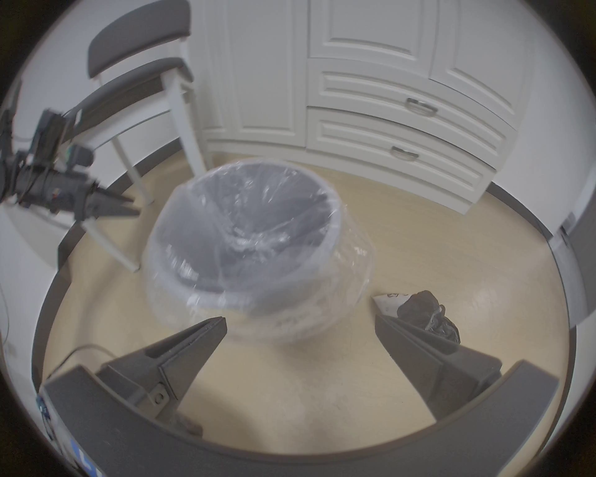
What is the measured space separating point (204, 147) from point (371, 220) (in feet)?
2.332

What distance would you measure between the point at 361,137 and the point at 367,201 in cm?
25.4

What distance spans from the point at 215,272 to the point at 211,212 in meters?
0.096

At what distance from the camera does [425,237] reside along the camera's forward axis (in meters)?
0.459

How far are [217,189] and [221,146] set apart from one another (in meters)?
0.800

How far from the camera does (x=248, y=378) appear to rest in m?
0.242

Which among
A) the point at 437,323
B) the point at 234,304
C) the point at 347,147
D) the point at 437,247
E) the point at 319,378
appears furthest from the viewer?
the point at 347,147

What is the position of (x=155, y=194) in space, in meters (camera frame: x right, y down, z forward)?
(-0.703, -0.218, 0.611)

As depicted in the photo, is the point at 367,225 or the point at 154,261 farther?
the point at 367,225

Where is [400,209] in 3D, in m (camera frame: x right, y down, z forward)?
(0.386, -0.109, 0.540)

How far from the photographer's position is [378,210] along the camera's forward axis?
0.531 metres

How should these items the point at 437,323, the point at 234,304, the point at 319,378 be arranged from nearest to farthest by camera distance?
the point at 234,304, the point at 437,323, the point at 319,378

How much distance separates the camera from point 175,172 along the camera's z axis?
729 millimetres

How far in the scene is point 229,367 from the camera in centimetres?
25.1

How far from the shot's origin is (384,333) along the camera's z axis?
0.076 metres

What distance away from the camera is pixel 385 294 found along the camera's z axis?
1.069ft

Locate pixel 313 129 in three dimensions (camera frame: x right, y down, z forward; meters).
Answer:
(0.060, -0.446, 0.578)

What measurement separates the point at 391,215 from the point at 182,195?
1.943 feet

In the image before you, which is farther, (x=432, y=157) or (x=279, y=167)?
(x=432, y=157)

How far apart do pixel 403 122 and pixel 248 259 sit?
0.635 metres

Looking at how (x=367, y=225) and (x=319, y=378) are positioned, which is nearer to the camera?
(x=319, y=378)

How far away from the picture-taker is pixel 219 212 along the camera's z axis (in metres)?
0.243

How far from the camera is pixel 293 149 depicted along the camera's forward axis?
0.697 m
